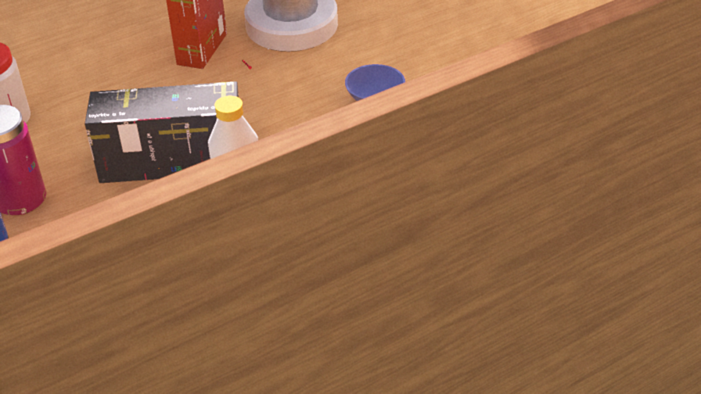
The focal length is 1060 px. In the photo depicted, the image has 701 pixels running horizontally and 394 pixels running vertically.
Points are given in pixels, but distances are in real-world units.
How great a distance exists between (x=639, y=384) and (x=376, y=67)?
22.90 inches

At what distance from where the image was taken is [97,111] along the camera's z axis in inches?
50.30

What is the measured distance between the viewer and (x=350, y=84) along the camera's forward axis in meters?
1.438

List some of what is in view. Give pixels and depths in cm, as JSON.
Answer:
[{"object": "bowl", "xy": [372, 80], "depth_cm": 145.9}, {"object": "box", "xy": [152, 129], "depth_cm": 127.4}]

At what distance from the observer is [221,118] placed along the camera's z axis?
1.153 m

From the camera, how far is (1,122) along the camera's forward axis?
1.215 m

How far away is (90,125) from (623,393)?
0.682 meters

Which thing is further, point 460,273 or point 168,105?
point 168,105

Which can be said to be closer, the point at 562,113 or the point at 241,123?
the point at 562,113

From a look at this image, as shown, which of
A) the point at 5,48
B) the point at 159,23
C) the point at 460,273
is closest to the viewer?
the point at 460,273

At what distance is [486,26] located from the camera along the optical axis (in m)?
1.567

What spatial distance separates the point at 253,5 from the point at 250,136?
0.443 metres

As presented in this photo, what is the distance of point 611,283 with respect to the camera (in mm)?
935

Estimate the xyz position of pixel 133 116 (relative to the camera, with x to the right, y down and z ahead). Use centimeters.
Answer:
(-26.1, -9.7, 126.9)

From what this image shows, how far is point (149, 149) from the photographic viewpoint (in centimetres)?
129.5

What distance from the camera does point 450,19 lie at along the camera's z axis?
5.201ft

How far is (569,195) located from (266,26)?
0.800m

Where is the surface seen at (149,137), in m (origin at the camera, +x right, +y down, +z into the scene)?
(-0.244, -0.073, 1.282)
